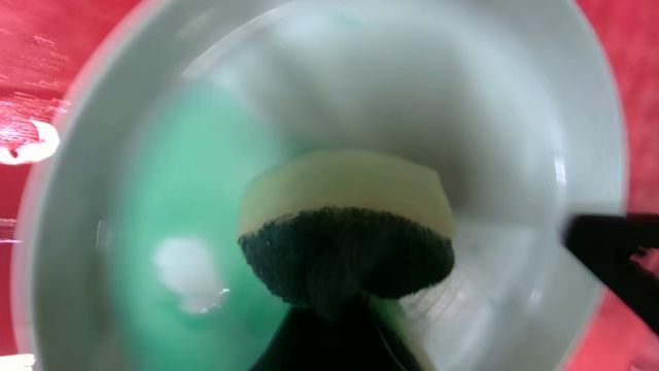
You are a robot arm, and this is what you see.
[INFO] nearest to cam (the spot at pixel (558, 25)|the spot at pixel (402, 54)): The spot at pixel (402, 54).
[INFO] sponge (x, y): (345, 242)
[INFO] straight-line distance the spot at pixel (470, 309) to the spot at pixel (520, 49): 10.4 centimetres.
